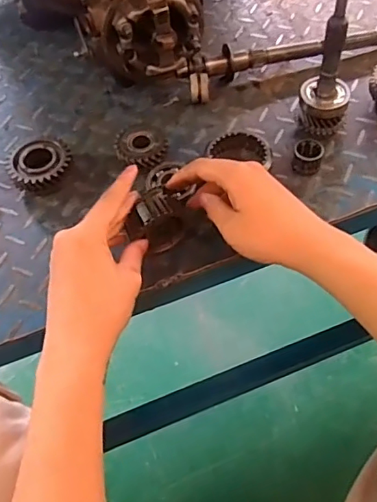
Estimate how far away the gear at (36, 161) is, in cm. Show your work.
Endpoints: (8, 162), (71, 162)
Physical size ≈ 6.7 cm
Size in pixels = 71 - 8 = 63 px
Focal length ≈ 520 px
Distance = focal length * physical size / size in pixels = 520 * 6.7 / 63 = 55.3 cm
